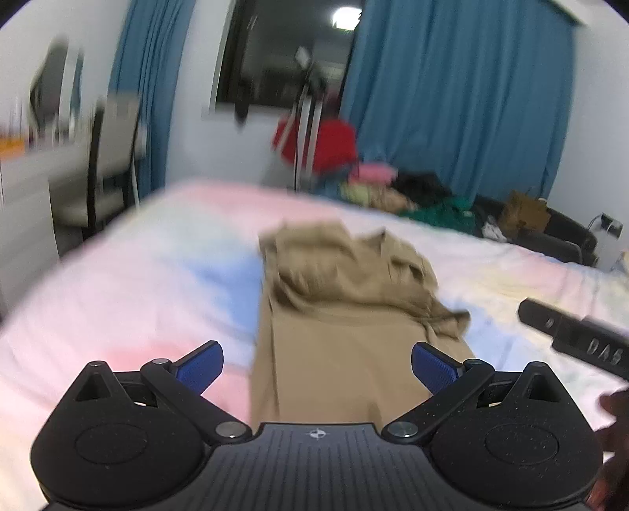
Question: From the camera's viewpoint, is pixel (223, 349) closer in than pixel (329, 62)? (Y/N)
Answer: Y

Question: Depth estimate for pixel (510, 219), please.
Answer: Approx. 1.449 m

Question: How far away does pixel (186, 469) sit from the point where this was shot?
Answer: Approx. 0.045 m

Question: Estimate depth: pixel (305, 164).
Answer: Approx. 1.283 m

Question: how about pixel (297, 118), is it farther than 2 m from the camera
(Y/N)
Answer: N

